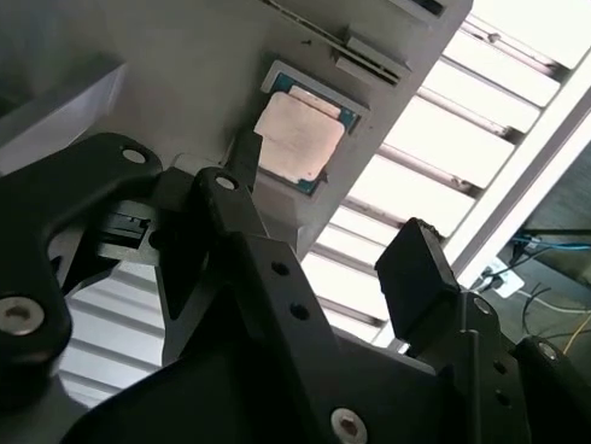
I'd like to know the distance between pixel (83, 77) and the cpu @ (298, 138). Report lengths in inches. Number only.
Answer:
4.3
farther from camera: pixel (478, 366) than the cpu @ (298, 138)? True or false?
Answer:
false
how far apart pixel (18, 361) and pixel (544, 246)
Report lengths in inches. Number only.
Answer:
52.7
